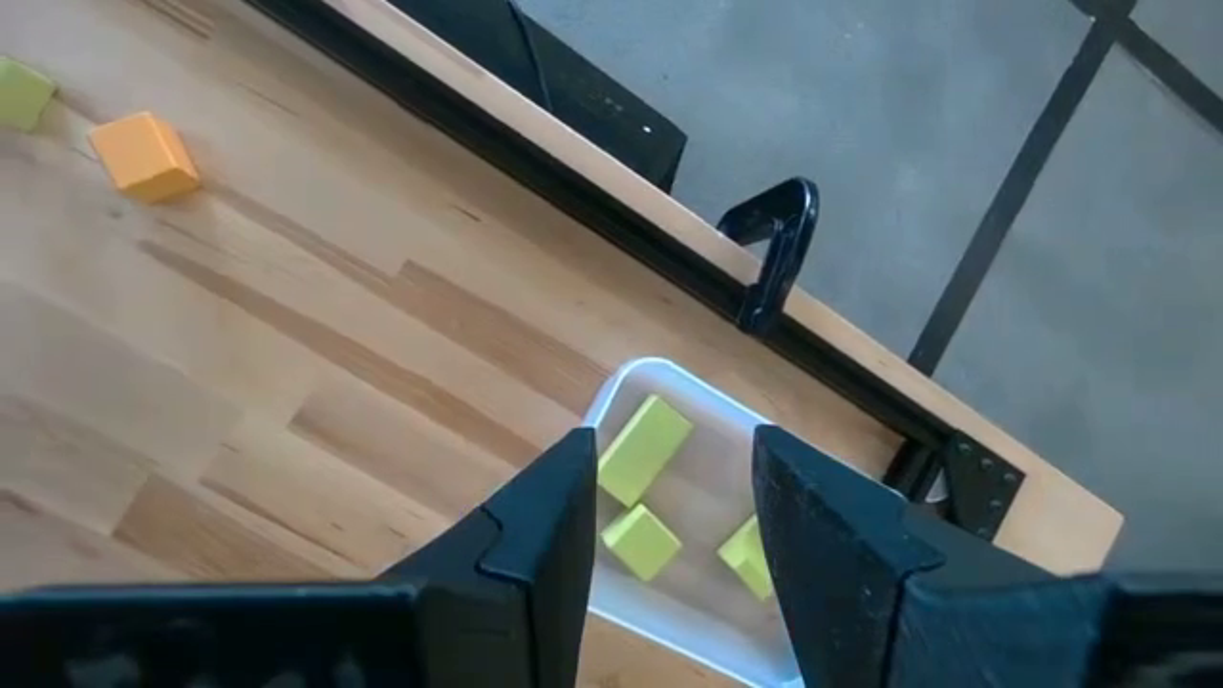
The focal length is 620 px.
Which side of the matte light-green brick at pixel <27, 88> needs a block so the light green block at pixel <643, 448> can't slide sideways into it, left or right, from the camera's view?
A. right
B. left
A. right
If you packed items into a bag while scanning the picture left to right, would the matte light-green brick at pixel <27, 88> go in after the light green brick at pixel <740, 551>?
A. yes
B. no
B. no
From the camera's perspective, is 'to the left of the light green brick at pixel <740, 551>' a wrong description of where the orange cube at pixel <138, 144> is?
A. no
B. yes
A. no
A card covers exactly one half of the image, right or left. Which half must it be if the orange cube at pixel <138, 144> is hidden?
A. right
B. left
B. left
